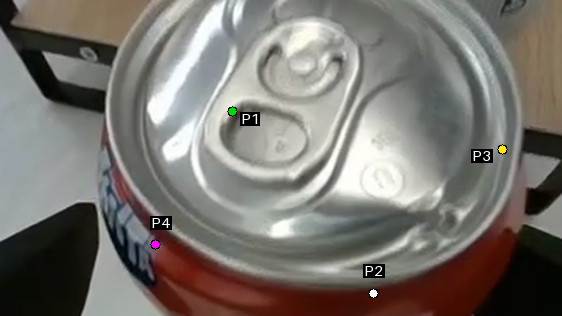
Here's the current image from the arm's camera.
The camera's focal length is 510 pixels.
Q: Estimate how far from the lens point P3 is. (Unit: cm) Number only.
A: 6.7
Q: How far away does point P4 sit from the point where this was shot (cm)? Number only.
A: 6.7
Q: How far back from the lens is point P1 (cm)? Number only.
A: 6.8
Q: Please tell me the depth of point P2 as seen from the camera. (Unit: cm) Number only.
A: 6.3
